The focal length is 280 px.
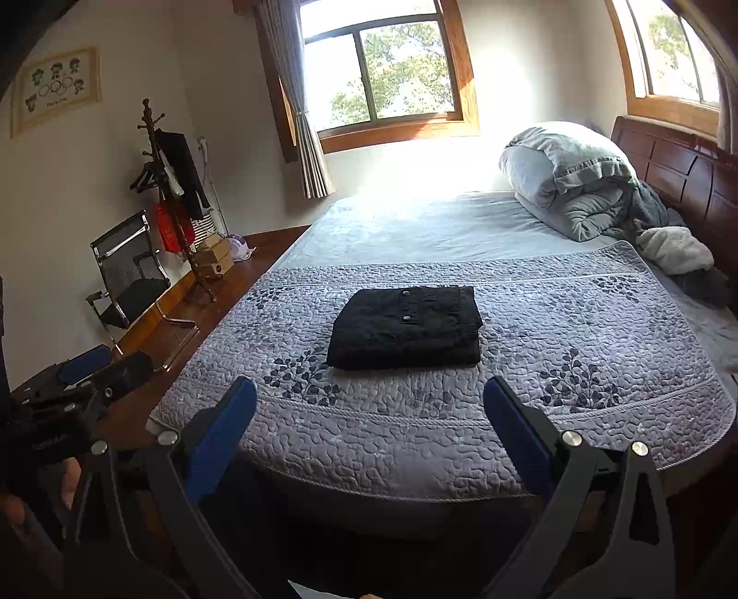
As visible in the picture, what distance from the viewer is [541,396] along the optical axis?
462 mm

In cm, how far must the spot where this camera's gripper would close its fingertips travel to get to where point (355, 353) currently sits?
46.1

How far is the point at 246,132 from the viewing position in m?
2.131

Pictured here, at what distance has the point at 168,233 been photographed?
5.976 feet

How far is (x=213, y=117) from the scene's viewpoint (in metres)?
2.028

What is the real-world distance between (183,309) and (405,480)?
7.779 feet

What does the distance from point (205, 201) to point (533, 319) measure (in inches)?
89.05

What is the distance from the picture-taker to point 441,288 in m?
0.693

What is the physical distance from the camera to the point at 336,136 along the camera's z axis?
2086mm

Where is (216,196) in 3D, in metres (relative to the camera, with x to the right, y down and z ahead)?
(-1.608, -1.098, 2.482)

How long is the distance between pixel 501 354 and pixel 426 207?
3.794 feet

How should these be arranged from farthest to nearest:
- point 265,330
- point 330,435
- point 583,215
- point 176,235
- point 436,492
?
1. point 176,235
2. point 583,215
3. point 265,330
4. point 330,435
5. point 436,492

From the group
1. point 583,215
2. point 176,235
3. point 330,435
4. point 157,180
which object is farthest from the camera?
point 176,235

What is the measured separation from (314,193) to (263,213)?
72.4 centimetres

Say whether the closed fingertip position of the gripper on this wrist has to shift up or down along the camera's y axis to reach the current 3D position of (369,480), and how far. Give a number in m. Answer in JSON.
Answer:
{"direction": "down", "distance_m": 0.268}

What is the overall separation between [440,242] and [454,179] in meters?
1.252

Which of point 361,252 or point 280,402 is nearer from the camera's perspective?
point 280,402

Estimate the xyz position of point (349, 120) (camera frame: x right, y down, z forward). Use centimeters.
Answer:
(-17.9, -157.4, 207.8)

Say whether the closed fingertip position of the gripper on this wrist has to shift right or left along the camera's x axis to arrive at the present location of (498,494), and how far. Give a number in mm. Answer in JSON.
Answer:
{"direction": "right", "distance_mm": 207}

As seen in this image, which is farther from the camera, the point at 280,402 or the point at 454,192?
the point at 454,192

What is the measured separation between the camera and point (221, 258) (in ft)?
7.894

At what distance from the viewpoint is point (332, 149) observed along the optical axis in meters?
2.155

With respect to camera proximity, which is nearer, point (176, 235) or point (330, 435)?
point (330, 435)

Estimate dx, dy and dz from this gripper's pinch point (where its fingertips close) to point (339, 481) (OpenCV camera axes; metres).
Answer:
(-0.056, 0.278, 0.291)

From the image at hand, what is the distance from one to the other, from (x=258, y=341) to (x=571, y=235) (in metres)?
1.235

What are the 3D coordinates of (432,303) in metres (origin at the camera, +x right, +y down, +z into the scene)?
(0.143, 0.005, 0.643)

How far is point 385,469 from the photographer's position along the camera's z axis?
0.418m
